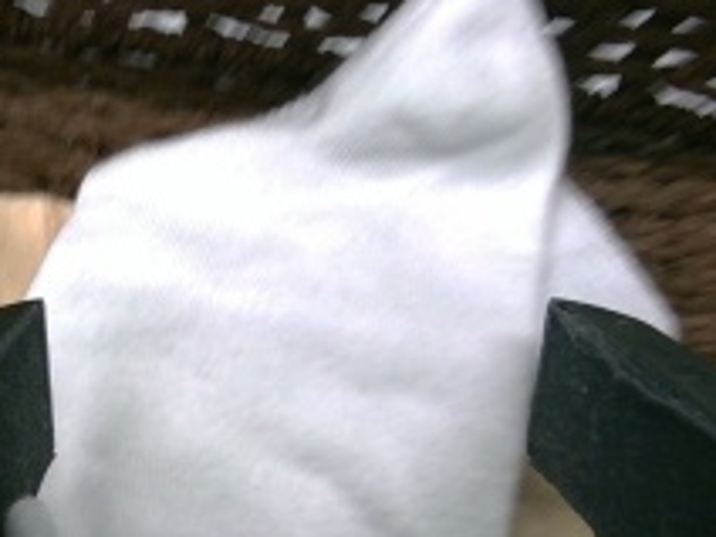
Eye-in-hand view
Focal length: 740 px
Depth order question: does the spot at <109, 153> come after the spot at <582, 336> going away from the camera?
Yes.
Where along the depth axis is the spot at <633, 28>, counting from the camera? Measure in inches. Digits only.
6.6
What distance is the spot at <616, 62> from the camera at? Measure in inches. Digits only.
6.9
